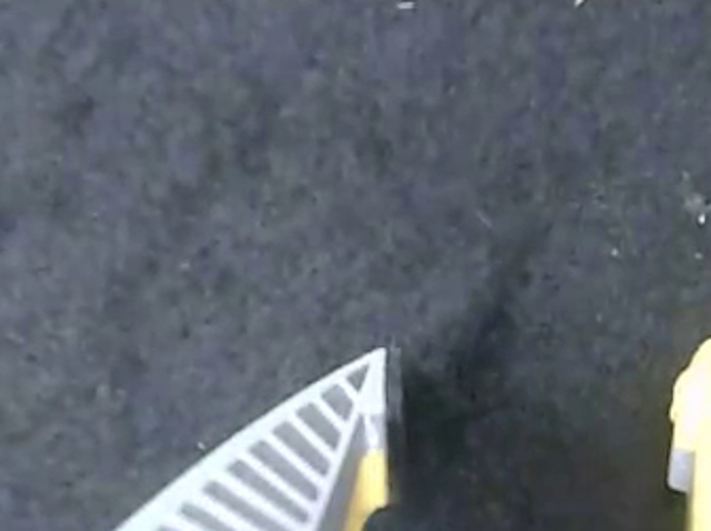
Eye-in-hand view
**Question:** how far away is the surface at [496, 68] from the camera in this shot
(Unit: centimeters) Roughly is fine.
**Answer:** 12

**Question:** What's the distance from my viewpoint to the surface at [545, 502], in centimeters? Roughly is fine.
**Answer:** 13

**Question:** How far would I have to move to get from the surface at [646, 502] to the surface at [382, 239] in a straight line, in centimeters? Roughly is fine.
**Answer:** 5

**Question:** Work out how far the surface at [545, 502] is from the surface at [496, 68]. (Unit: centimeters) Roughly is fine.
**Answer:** 6

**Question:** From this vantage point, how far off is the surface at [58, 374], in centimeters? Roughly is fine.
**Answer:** 14

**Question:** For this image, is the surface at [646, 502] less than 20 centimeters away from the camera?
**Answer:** Yes.

